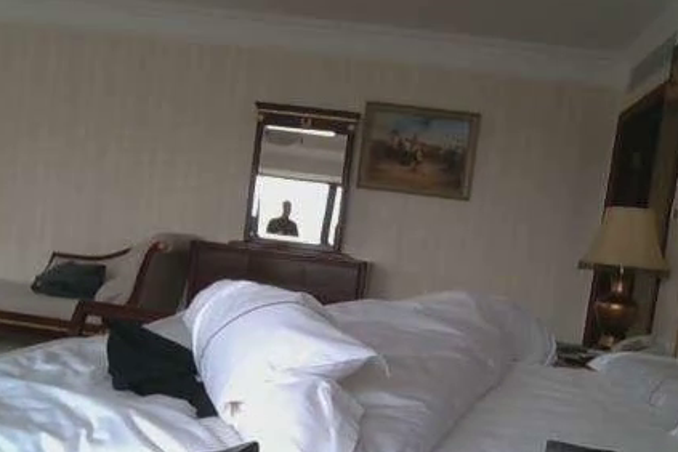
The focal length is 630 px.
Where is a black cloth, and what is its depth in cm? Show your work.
Pixel: (69, 278)
Opposite edges: (36, 277), (103, 282)
Size in pixels = sqrt((103 - 36)^2 + (282 - 277)^2) = 67 px
True size ≈ 42.1 cm
Depth = focal length * true size / size in pixels = 630 * 42.1 / 67 = 395.9 cm
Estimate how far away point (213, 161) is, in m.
4.495
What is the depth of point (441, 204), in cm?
441.8
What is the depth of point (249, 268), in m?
4.049
